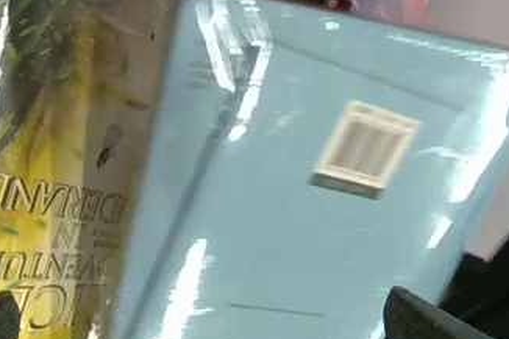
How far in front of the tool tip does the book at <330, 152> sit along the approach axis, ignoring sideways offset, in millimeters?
~64mm

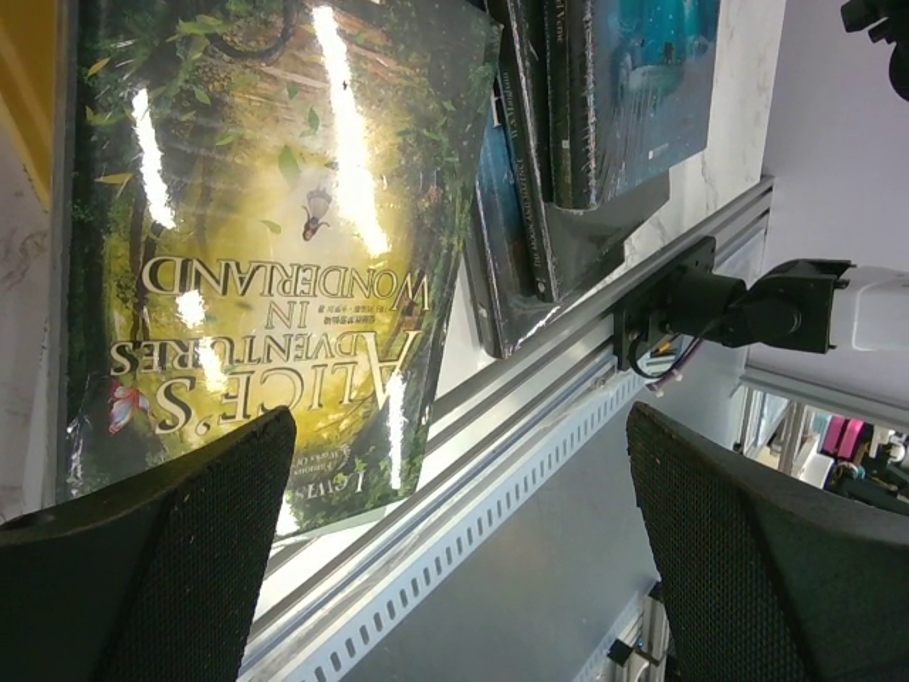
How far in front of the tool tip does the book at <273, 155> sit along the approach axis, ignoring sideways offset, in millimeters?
~74mm

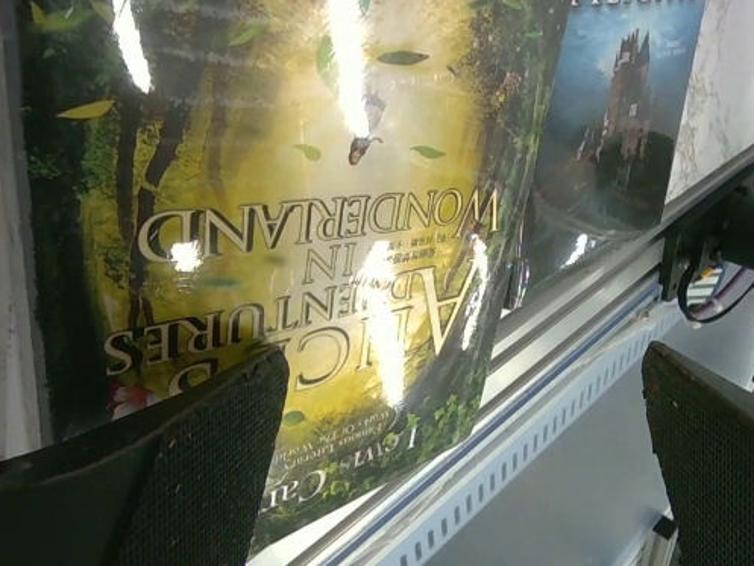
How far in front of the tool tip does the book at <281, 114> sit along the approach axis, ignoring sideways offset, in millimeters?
~28mm

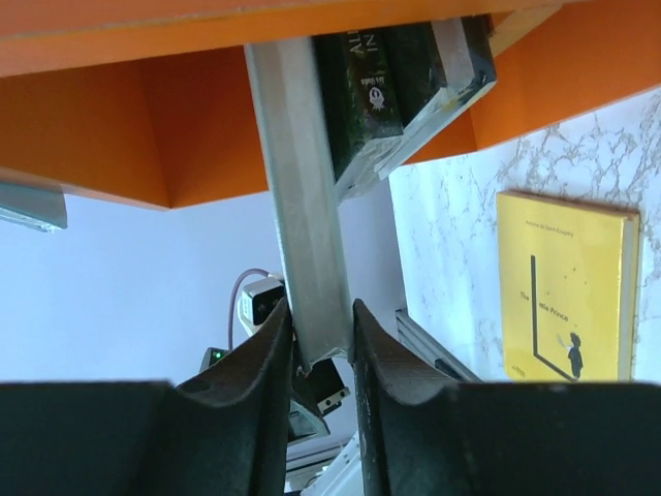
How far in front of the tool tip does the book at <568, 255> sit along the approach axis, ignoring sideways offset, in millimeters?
~128mm

